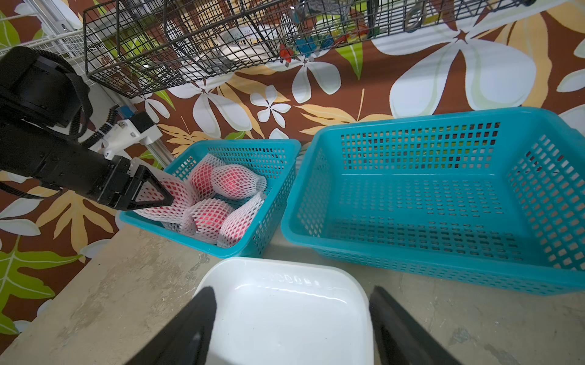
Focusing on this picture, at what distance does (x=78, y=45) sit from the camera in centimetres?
48.6

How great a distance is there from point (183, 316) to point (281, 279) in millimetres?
267

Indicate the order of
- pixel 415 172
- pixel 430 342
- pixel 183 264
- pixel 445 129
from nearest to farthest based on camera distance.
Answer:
pixel 430 342 → pixel 445 129 → pixel 415 172 → pixel 183 264

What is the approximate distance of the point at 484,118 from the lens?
326 mm

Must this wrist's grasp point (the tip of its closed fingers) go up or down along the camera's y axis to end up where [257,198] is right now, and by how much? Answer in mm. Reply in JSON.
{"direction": "up", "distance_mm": 24}

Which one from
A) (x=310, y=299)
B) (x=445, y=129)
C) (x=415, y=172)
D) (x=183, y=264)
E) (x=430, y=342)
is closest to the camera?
(x=430, y=342)

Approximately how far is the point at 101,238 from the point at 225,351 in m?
0.562

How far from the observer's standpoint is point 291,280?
31.3 cm

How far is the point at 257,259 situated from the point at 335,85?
1.052ft

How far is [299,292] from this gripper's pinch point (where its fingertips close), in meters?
0.250

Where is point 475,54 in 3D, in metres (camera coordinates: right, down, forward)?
(0.263, -0.169, 0.292)

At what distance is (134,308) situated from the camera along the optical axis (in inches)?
15.54

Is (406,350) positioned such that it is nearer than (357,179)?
Yes

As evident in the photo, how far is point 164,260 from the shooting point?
18.01 inches

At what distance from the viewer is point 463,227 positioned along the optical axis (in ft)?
1.037

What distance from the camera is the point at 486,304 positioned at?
0.826 feet

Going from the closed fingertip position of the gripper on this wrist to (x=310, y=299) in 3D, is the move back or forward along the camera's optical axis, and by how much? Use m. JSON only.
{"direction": "forward", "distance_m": 0.214}

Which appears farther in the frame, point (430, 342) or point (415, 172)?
point (415, 172)

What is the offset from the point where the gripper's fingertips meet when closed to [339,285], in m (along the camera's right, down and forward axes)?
(0.064, 0.079, 0.180)

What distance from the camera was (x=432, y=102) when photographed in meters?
0.352

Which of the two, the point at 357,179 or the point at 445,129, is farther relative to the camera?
the point at 357,179

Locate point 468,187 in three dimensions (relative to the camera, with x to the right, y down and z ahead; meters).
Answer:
(0.310, 0.009, 0.358)

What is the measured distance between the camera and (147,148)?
70.7 centimetres

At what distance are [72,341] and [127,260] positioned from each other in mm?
149

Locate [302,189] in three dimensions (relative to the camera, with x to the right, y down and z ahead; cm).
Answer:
(1.8, 1.2, 33.6)

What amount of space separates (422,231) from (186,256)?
18.06 inches

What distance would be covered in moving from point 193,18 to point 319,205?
406 mm
